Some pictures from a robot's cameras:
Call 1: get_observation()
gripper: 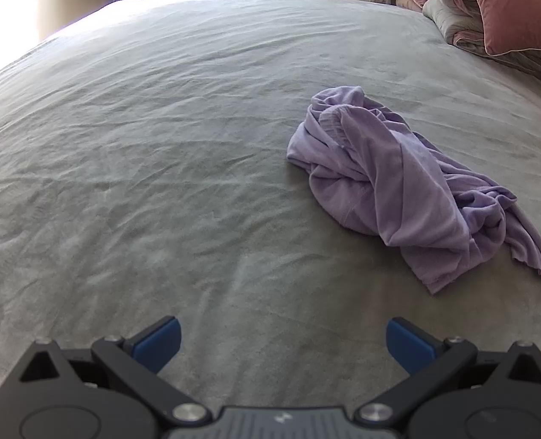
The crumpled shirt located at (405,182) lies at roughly 205 millimeters from the camera.
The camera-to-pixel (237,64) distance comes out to 474 millimeters.
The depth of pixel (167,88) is 416 millimeters.
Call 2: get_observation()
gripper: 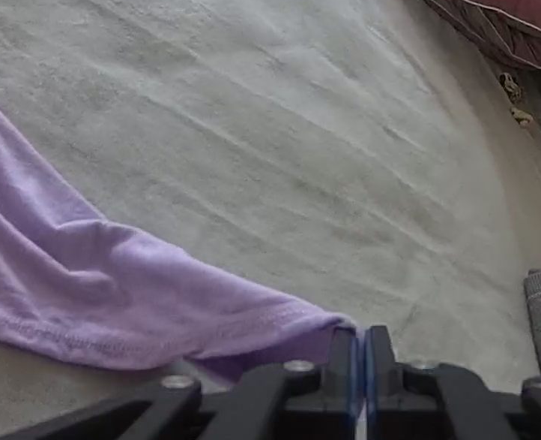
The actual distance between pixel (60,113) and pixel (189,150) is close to 81 millimeters.
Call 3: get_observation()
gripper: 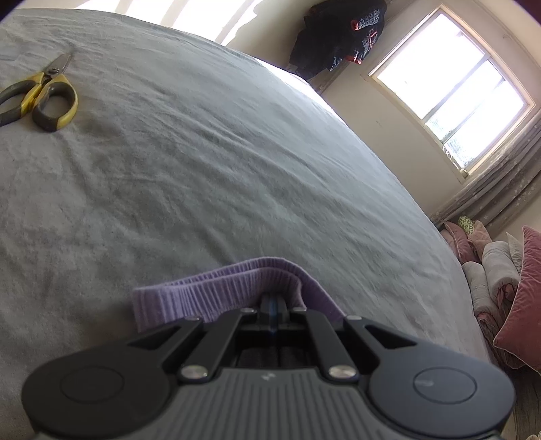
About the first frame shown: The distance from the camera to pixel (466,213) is 213 millimeters.
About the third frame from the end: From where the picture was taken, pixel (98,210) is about 249 millimeters away.
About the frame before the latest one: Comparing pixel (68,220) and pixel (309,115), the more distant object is pixel (309,115).
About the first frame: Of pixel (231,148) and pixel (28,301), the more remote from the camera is pixel (231,148).
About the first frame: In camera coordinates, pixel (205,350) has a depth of 169 millimeters.
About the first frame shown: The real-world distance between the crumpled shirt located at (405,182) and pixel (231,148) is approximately 170 millimeters.
